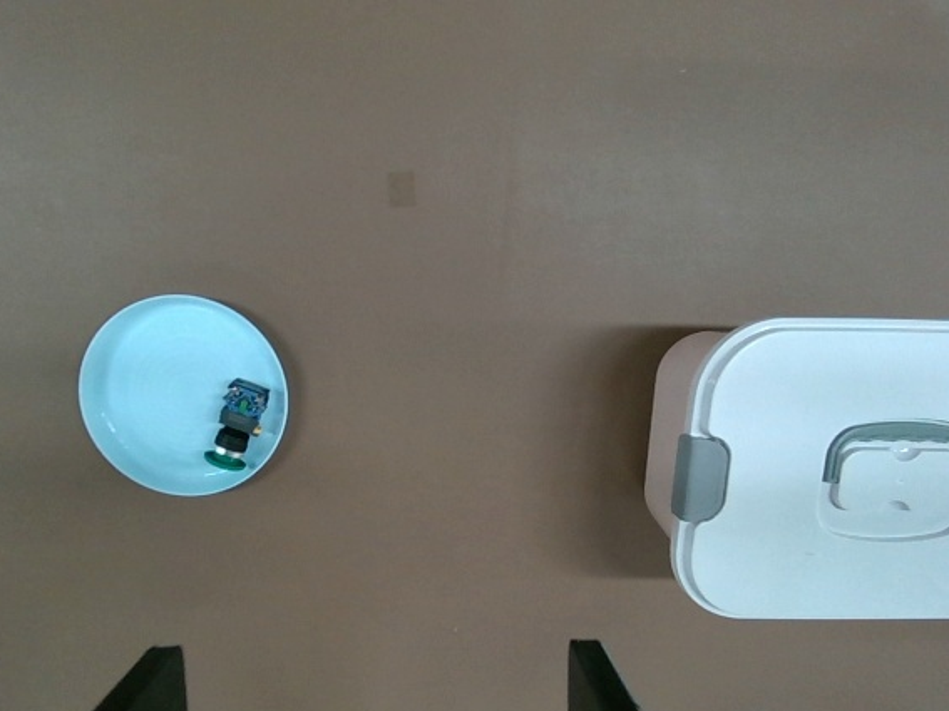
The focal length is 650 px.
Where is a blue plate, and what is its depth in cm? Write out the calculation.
Pixel: (166, 355)
Opposite edges: (109, 320), (258, 469)
Size in the image = √((258 − 109)² + (469 − 320)²) = 211 px
True size ≈ 18.8 cm
Distance = focal length × true size / size in the image = 650 × 18.8 / 211 = 57.9 cm
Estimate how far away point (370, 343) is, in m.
0.598
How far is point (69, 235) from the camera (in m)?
0.565
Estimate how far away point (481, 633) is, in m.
0.668
